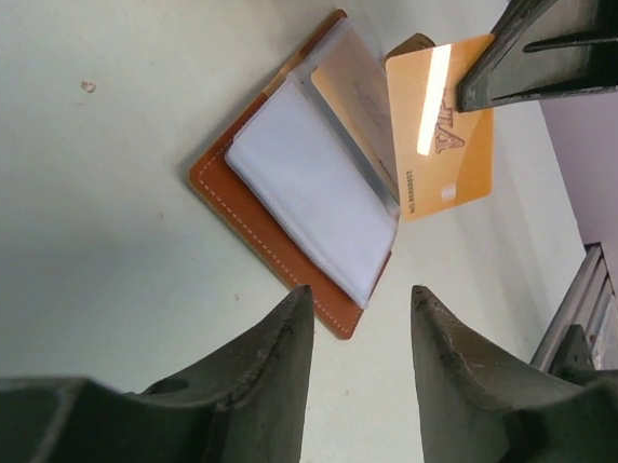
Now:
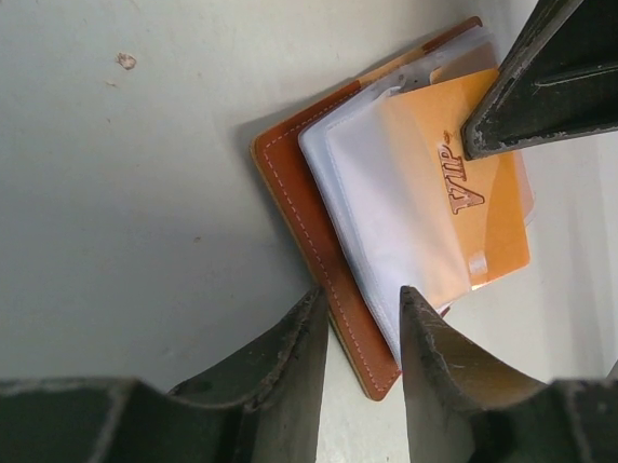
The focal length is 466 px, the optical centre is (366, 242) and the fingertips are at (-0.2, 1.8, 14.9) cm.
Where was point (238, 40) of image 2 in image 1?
[171, 68]
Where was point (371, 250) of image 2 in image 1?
[307, 219]
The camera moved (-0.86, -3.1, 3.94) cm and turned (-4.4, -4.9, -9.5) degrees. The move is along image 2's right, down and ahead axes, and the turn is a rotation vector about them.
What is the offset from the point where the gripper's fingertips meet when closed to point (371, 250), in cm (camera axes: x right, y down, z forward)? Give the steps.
In image 1: (307, 219)
Lens distortion: small
Corrected for the turn = (307, 219) rotated by (4.4, 4.9, 9.5) degrees = (354, 177)
Disparity in y = 177 − 250 = -73 px
Pixels from centre = 177 − 242 = -65 px
Depth = (focal length × move down − pixels from centre × move ahead) / disparity = (466 × (-3.1) − (-65) × 3.94) / (-73) = (-1444.6 − (-256.1)) / (-73) = -1188.5 / (-73) = 16.3 cm
Right of the camera = (x − centre x) × depth / focal length = (371 − 366) × 16.3 / 466 = 0.2 cm
Down from the camera = (y − centre y) × depth / focal length = (250 − 242) × 16.3 / 466 = 0.3 cm
Offset = (right, down, depth) − fingertips = (0.2, 0.3, 16.3) − (-0.2, 1.8, 14.9) = (0.4, -1.5, 1.4) cm
If I closed now, would that point be between the fingertips? no
